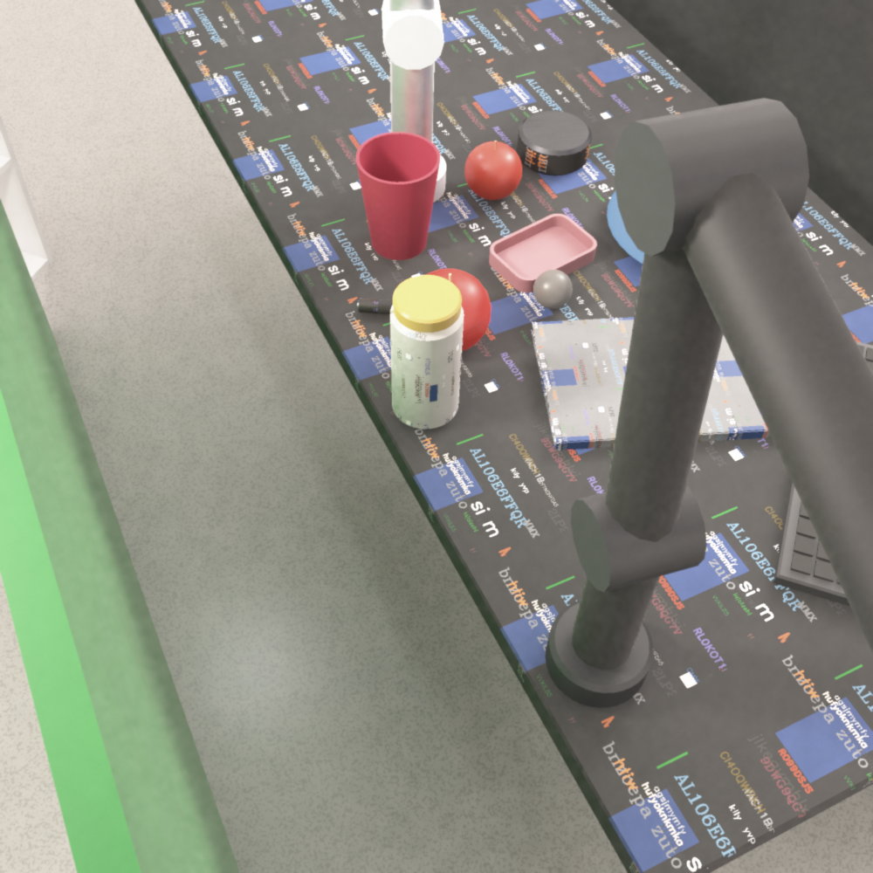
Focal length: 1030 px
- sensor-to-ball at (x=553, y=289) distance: 1.028m
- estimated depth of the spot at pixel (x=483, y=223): 1.139m
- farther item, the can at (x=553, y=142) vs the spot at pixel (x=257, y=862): The spot at pixel (x=257, y=862)
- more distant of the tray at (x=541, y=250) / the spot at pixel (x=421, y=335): The tray at (x=541, y=250)
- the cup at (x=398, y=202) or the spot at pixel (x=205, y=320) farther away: The spot at pixel (x=205, y=320)
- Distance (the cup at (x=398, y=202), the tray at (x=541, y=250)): 0.176m
